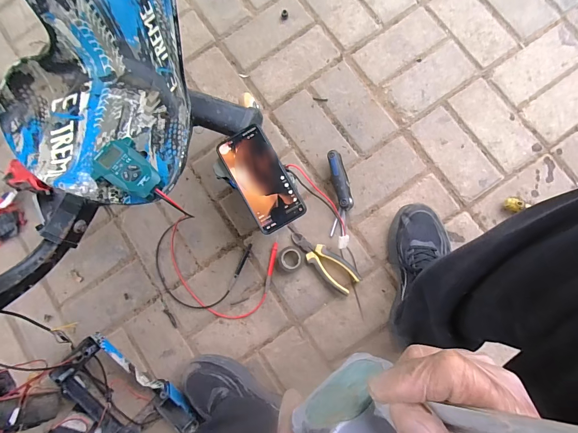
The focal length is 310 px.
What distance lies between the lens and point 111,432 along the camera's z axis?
0.592 m

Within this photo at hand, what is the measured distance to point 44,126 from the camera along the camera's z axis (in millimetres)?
523

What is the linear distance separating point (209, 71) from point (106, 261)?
0.465 metres

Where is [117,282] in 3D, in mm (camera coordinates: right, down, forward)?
(-355, 136, 647)

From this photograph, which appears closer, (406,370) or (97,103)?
(406,370)

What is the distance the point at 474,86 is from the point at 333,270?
474mm

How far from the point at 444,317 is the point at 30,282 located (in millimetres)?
586

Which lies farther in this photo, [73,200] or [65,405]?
[65,405]

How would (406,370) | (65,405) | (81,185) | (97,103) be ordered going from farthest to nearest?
1. (65,405)
2. (97,103)
3. (81,185)
4. (406,370)

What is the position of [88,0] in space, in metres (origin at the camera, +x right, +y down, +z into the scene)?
(-0.300, -0.324, 0.468)

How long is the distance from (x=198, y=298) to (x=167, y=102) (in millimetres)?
370

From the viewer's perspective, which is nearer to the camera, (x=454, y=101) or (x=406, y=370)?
(x=406, y=370)

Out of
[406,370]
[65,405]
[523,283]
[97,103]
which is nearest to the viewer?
[406,370]

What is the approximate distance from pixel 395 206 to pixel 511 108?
0.309 metres

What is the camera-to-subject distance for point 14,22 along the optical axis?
75.2cm

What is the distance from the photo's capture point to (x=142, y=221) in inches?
25.85

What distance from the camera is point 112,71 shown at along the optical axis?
1.794 ft

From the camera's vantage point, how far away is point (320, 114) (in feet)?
2.159

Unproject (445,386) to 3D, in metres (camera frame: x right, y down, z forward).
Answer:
(0.078, 0.084, 0.155)

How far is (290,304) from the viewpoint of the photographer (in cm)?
61.8

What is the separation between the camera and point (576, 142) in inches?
24.10

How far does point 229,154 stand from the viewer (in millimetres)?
497

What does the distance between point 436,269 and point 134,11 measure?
564mm
